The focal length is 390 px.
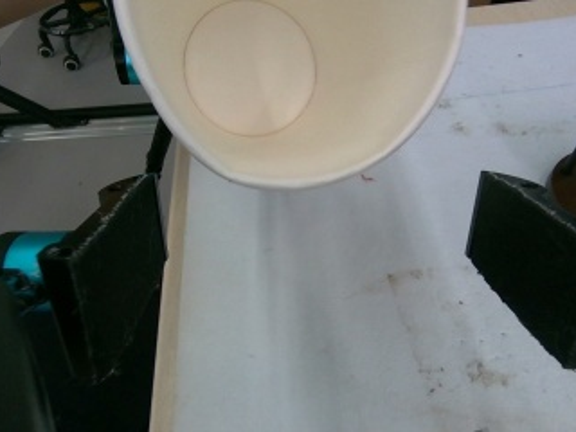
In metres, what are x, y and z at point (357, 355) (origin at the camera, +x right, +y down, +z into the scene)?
(0.041, 0.082, 0.229)

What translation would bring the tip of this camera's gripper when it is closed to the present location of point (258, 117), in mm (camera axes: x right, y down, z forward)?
(-19, -42, 31)

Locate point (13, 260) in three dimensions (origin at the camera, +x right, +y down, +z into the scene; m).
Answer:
(-0.054, 0.009, 0.077)

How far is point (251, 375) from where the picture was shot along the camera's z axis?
225mm

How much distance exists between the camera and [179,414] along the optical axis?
0.703 feet

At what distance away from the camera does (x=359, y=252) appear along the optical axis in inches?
10.77

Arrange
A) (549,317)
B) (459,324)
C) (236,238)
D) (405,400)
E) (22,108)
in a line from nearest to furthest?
1. (549,317)
2. (405,400)
3. (459,324)
4. (236,238)
5. (22,108)

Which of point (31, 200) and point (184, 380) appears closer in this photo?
point (184, 380)

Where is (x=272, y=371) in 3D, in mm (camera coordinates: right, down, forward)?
(-9, 90, 226)

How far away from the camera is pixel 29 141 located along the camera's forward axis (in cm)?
142.3

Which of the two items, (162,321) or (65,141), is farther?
(65,141)

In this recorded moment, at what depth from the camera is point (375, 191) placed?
0.309 m

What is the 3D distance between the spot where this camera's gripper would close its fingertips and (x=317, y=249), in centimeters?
16.7

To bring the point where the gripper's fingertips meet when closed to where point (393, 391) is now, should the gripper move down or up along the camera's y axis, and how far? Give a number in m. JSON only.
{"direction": "down", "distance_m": 0.090}

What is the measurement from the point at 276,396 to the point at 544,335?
167 mm

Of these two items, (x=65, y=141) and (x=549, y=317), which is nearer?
(x=549, y=317)

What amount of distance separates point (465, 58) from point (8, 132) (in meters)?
1.624

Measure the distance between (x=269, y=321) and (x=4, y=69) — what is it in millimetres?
2217

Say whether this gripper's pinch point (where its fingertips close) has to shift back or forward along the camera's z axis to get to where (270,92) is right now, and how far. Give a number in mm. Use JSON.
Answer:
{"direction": "forward", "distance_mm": 30}

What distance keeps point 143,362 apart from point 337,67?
0.334 m

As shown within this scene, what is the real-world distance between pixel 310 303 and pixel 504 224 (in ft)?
0.559

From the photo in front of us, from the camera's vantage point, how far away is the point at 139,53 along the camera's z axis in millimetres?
75

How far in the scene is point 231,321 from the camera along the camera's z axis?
9.72 inches

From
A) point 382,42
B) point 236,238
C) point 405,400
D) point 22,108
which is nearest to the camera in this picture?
point 382,42

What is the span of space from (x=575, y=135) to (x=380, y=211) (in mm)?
193

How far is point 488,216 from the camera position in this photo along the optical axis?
10.1 centimetres

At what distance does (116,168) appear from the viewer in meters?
1.298
